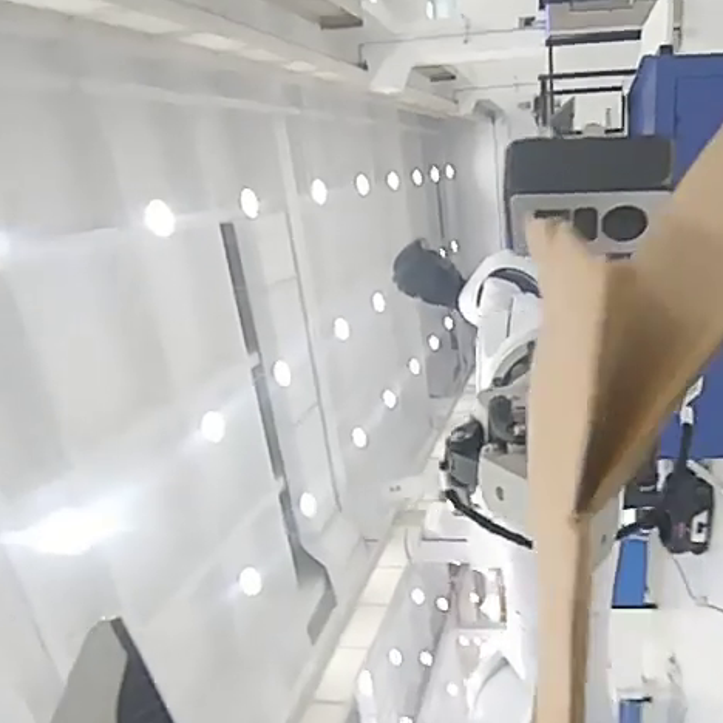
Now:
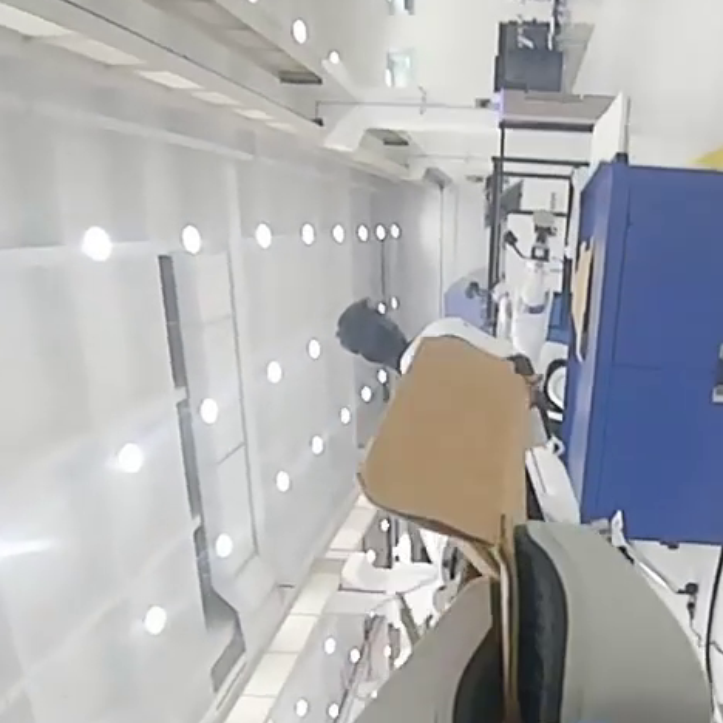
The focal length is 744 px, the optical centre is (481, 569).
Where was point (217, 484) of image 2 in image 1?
[296, 445]
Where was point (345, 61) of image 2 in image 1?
out of view
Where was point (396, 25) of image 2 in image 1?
out of view
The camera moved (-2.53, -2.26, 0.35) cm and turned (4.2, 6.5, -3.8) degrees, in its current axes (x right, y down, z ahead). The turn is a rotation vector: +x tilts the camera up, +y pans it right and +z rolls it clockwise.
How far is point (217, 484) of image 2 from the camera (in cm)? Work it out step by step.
Match in image 1: (296, 445)
Lens distortion: small
Corrected for the turn = (296, 445) rotated by (-4.2, -6.5, 3.8) degrees = (213, 482)
Parallax in x = 213 − 217 = -4 px, too small to triangulate
Estimated depth ≈ 636.5 cm
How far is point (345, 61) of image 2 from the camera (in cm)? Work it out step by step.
Match in image 1: out of view, so can't triangulate
Estimated depth ≈ 689.7 cm
